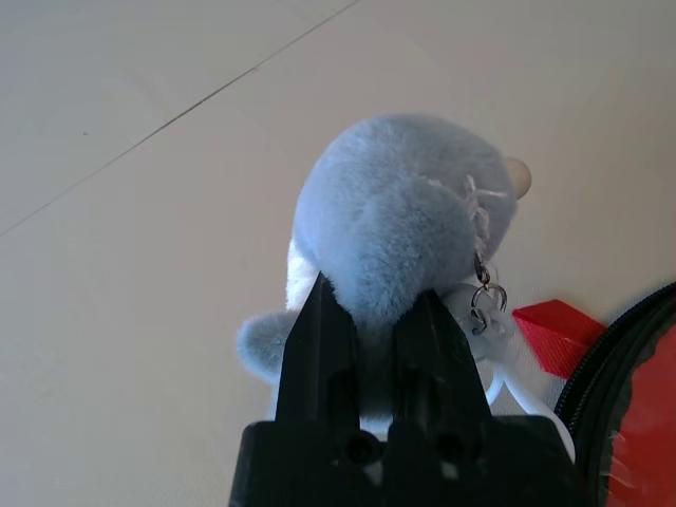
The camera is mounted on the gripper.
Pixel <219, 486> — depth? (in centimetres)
Approx. 17.4 centimetres.
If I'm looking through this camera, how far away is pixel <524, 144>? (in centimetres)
Approx. 22.9 centimetres.
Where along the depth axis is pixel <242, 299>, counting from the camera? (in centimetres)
Approx. 22.0 centimetres.
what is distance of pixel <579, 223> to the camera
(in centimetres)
Approx. 19.7 centimetres.
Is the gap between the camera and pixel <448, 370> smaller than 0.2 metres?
Yes.
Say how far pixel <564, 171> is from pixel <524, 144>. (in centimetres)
Approx. 2.8 centimetres.
